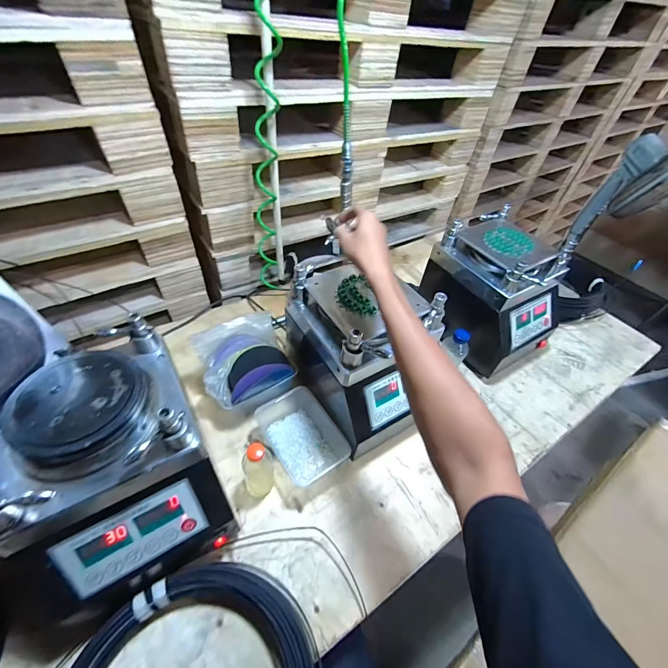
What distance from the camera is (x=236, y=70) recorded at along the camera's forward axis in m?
0.67

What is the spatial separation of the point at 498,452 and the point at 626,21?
221.9 centimetres

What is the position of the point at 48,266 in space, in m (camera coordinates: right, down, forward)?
(-0.648, -0.154, 0.730)

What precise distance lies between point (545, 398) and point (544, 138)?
4.281 ft

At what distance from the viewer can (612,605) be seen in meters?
0.67

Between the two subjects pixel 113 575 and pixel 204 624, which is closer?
pixel 113 575

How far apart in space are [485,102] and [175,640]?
5.213 ft

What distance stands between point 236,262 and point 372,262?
2.192 ft

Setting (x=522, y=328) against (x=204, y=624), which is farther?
(x=522, y=328)

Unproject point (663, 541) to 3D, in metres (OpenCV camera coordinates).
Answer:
(0.743, 0.467, 0.724)

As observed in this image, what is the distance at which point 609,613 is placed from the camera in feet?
2.18

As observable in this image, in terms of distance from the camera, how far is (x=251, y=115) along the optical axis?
29.28 inches

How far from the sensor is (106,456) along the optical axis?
38.1cm

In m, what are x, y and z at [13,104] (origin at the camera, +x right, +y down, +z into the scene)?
(-0.571, -0.408, 0.572)

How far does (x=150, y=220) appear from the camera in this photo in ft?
2.56

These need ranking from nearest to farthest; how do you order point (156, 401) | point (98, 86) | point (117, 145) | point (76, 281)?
point (156, 401), point (98, 86), point (117, 145), point (76, 281)

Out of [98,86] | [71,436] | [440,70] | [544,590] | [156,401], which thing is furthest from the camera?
[440,70]

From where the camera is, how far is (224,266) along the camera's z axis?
37.58 inches

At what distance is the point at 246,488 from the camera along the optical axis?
0.59 m

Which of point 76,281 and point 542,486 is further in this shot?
point 542,486

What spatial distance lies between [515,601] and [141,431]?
1.345ft

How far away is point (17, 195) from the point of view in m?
0.62

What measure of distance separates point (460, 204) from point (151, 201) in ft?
4.01
